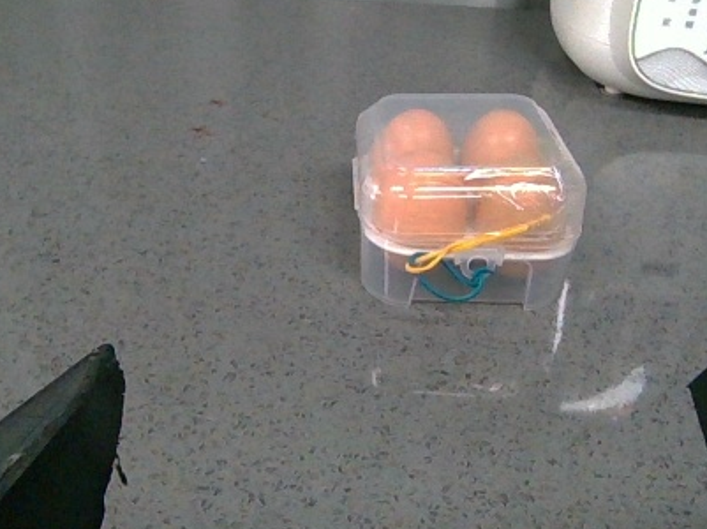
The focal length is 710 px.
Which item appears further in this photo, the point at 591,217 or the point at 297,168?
the point at 297,168

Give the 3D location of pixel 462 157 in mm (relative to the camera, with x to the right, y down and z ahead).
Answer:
(52, -51, 334)

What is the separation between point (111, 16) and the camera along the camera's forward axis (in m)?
0.658

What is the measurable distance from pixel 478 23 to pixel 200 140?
1.206 ft

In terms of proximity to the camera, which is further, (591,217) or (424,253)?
(591,217)

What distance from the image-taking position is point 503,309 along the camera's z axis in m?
0.327

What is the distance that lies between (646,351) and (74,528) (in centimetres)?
27.5

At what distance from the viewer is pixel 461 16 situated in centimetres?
71.3

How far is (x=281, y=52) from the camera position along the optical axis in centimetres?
59.6

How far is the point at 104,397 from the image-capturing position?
9.4 centimetres

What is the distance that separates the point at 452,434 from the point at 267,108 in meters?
0.304

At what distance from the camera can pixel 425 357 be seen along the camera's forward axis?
0.978 feet

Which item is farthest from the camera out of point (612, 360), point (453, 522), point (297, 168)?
point (297, 168)

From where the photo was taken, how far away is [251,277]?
335mm

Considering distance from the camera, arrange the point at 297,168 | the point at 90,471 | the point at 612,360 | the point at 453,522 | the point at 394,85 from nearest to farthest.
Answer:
the point at 90,471 → the point at 453,522 → the point at 612,360 → the point at 297,168 → the point at 394,85

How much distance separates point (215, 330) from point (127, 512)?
90 mm

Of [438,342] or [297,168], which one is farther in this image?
[297,168]

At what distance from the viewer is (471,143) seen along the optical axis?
0.341m

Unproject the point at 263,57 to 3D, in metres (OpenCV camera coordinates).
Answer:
(-0.075, -0.174, 0.581)

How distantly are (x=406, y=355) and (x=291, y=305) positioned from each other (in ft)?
0.190

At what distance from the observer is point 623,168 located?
449 millimetres

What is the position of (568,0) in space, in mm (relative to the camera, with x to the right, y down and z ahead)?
(169, -207, 541)

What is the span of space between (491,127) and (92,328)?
0.208 meters
